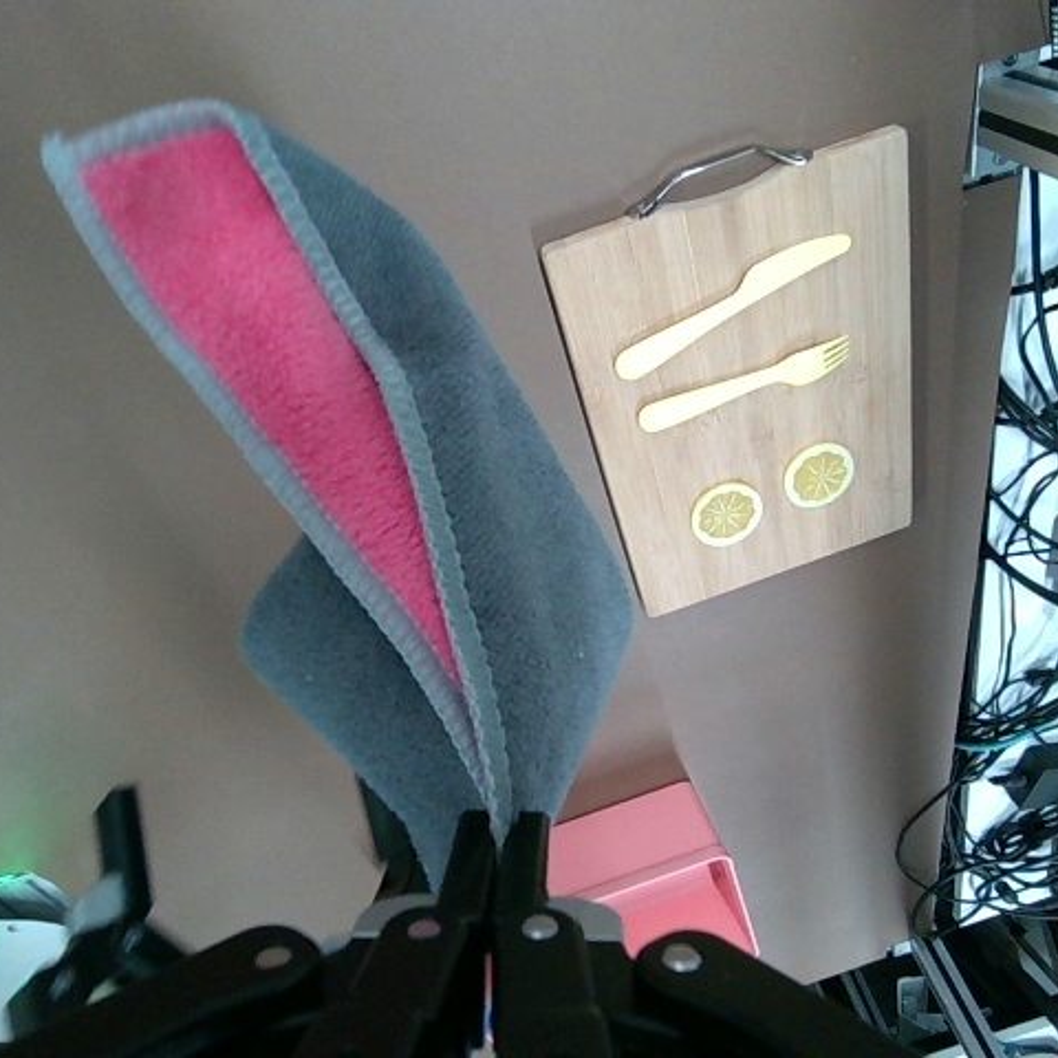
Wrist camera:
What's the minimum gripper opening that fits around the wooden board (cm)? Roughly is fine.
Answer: 25 cm.
